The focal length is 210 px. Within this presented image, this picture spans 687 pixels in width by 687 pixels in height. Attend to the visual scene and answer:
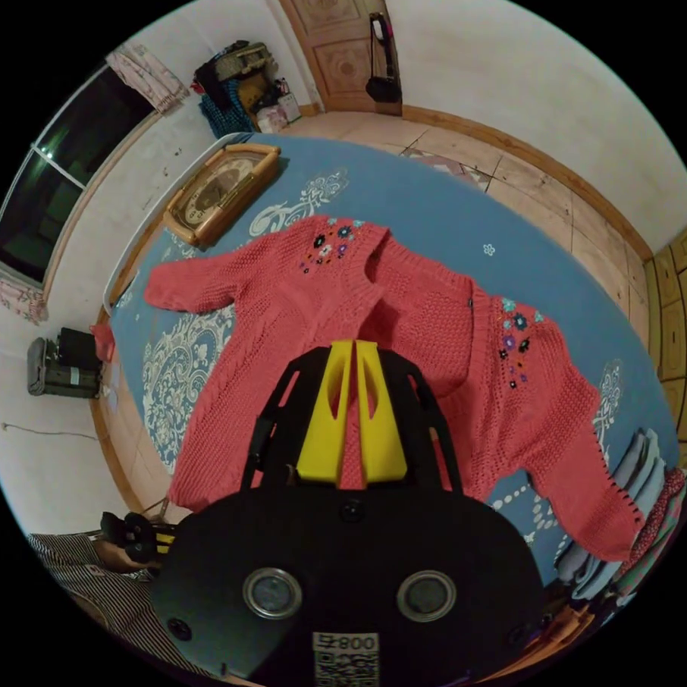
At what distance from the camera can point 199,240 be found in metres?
0.410

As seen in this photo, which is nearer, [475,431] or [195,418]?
[475,431]

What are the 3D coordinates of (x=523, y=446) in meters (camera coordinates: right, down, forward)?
(0.257, 0.145, 0.213)

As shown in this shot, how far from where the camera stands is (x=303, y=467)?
60mm

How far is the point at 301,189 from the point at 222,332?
36.1cm

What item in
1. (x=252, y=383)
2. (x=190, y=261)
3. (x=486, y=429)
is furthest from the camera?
(x=190, y=261)

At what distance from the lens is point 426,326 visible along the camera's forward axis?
28.6cm

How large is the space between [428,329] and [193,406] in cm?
46.8

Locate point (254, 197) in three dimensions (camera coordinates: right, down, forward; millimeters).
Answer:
(-225, -369, 434)

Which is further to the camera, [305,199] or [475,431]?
[305,199]

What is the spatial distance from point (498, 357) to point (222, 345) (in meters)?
0.458

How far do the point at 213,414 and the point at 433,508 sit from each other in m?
0.385

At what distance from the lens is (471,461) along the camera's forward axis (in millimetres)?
214

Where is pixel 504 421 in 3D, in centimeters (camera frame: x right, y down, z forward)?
(20.7, 9.8, 21.3)

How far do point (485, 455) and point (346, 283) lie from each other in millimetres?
297

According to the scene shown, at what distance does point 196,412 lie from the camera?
32.6cm

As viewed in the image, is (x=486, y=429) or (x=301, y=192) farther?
(x=301, y=192)

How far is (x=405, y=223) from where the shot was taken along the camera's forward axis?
1.084 feet

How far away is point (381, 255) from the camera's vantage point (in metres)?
0.320

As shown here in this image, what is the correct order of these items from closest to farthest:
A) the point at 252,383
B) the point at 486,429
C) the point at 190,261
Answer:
the point at 486,429 → the point at 252,383 → the point at 190,261

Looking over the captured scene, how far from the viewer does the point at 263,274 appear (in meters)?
0.359

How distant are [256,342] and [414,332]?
0.247 meters

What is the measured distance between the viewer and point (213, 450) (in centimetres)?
30.9
